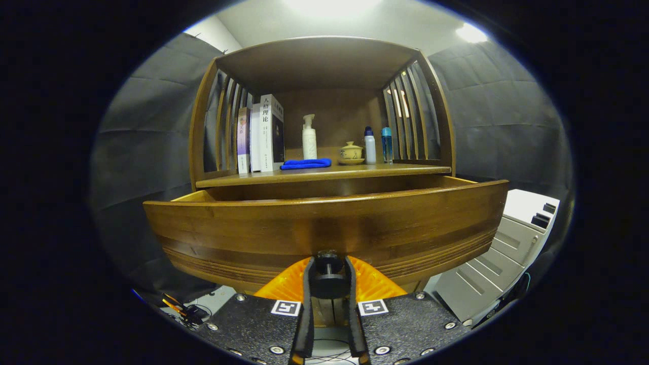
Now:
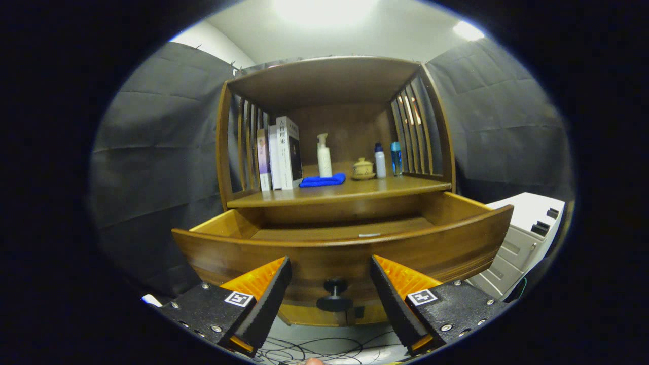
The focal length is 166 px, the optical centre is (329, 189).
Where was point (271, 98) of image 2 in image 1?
[258, 77]
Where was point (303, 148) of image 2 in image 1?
[288, 131]
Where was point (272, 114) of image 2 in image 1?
[257, 95]
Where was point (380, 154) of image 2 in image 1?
[370, 138]
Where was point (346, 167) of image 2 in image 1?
[333, 151]
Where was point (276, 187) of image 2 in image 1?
[254, 169]
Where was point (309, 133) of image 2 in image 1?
[294, 115]
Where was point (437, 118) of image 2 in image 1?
[435, 104]
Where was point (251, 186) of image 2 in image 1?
[226, 167]
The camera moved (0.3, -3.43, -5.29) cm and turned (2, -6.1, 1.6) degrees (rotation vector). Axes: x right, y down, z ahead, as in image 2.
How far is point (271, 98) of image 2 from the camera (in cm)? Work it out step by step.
In image 1: (258, 77)
Lens distortion: too large to triangulate
Depth ≈ 47.2 cm
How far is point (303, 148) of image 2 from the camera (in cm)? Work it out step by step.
In image 1: (288, 131)
Lens distortion: too large to triangulate
Depth ≈ 65.5 cm
